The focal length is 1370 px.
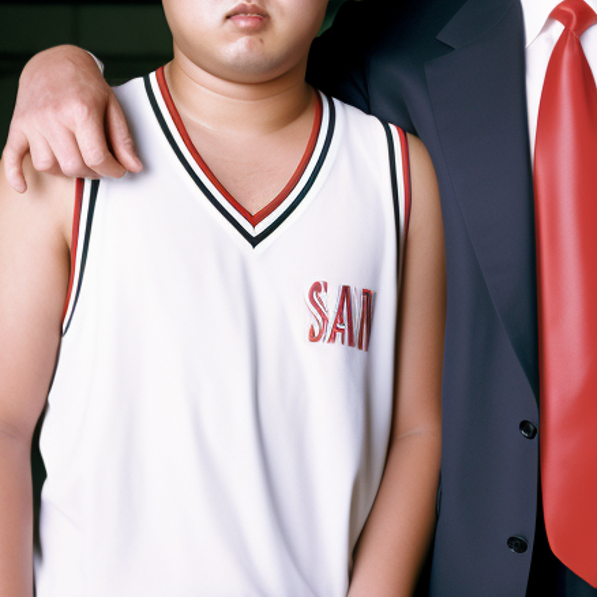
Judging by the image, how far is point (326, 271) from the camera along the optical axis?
56.0 inches

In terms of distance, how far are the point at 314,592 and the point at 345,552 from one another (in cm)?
5

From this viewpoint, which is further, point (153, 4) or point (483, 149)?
point (153, 4)

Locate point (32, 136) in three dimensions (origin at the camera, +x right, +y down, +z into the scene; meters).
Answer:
(-0.27, -0.17, 1.41)

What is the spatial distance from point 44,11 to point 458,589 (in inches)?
523

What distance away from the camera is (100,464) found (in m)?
1.37

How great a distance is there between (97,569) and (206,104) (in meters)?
0.50

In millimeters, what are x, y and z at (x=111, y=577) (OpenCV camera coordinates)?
(-184, 275, 1369)

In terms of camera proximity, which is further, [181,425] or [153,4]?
[153,4]

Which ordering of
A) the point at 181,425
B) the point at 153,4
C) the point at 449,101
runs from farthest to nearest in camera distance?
the point at 153,4, the point at 449,101, the point at 181,425

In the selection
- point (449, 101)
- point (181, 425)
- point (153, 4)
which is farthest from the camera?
point (153, 4)

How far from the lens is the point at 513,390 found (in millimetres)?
1580

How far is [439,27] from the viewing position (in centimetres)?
175

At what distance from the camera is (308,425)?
4.64 ft

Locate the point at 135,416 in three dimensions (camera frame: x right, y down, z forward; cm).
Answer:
(-16, 12, 139)

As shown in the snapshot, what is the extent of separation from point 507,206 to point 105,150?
48 cm

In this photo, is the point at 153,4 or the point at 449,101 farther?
the point at 153,4

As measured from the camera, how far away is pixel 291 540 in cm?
139

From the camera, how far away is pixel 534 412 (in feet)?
5.15

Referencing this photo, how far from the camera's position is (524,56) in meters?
1.69

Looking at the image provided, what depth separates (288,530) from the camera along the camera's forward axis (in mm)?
1389

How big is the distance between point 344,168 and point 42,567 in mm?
524

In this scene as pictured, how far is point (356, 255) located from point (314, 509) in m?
0.27
